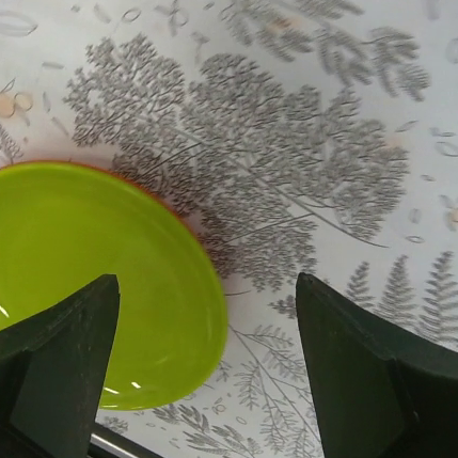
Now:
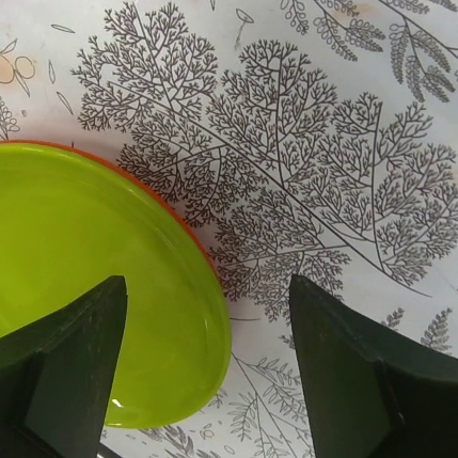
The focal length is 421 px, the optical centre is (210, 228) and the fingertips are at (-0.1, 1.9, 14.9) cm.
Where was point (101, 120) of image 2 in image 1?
[93, 136]
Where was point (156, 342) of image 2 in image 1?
[162, 324]
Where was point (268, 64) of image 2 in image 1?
[224, 73]
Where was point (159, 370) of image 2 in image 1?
[168, 350]
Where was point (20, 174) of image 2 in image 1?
[29, 191]
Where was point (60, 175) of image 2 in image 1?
[64, 187]
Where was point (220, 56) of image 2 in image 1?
[185, 71]
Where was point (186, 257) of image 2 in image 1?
[180, 245]
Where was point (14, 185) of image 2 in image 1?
[24, 201]
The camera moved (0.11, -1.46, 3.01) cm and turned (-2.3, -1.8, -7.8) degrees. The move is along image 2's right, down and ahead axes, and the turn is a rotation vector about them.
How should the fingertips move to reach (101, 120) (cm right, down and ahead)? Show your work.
Same point in image 1: (93, 136)
Lens distortion: small
With the camera's turn undone = (93, 136) rotated by (2.3, 1.8, 7.8) degrees = (121, 105)
Disparity in x = 121 − 101 = 20 px
Pixels from centre = 121 − 210 = -89 px
Depth = (focal length × move right − pixels from centre × move ahead) ÷ disparity = (421 × 0.11 − (-89) × 3.01) ÷ 20 = (46.31 − (-267.89)) ÷ 20 = 314.2 ÷ 20 = 15.7 cm
Right of the camera = (x − centre x) × depth ÷ focal length = (101 − 210) × 15.7 ÷ 421 = -4.1 cm
Down from the camera = (y − centre y) × depth ÷ focal length = (120 − 228) × 15.7 ÷ 421 = -4.0 cm
From the fingertips = (right, down, depth) − fingertips = (-4.1, -4.0, 15.7) − (-0.1, 1.9, 14.9) = (-4.0, -5.9, 0.8) cm
Between the fingers? no
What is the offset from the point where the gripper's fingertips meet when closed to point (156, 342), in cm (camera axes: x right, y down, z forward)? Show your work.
Same point in image 1: (162, 324)
Lens distortion: small
With the camera's turn undone = (162, 324) rotated by (2.3, 1.8, 7.8) degrees = (164, 300)
Disparity in y = 300 − 342 = -42 px
Pixels from centre = 300 − 228 = 72 px
Depth = (focal length × move down − pixels from centre × move ahead) ÷ disparity = (421 × (-1.46) − 72 × 3.01) ÷ (-42) = (-614.66 − 216.72) ÷ (-42) = -831.38 ÷ (-42) = 19.8 cm
Right of the camera = (x − centre x) × depth ÷ focal length = (156 − 210) × 19.8 ÷ 421 = -2.5 cm
Down from the camera = (y − centre y) × depth ÷ focal length = (342 − 228) × 19.8 ÷ 421 = 5.4 cm
From the fingertips = (right, down, depth) − fingertips = (-2.5, 5.4, 19.8) − (-0.1, 1.9, 14.9) = (-2.4, 3.5, 4.9) cm
Between the fingers? no
